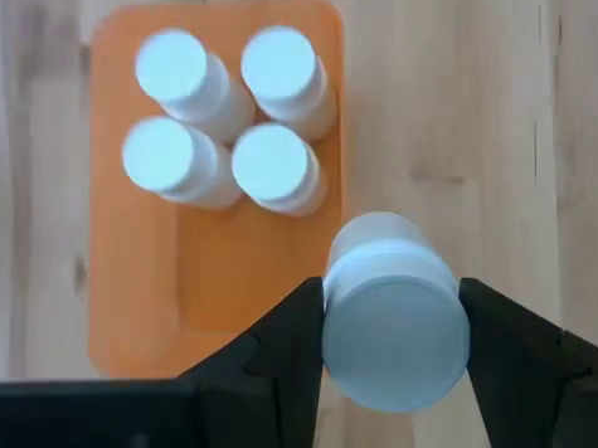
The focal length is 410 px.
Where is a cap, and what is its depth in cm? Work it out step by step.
Location: (271, 152)
Endpoints: (232, 162), (309, 162)
Size in the image = 309 - 232 = 77 px
Physical size ~ 3.7 cm
Depth = focal length * physical size / size in the image = 410 * 3.7 / 77 = 19.7 cm
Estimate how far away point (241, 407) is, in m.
0.049
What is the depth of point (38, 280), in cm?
28.7
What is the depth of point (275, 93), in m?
0.205
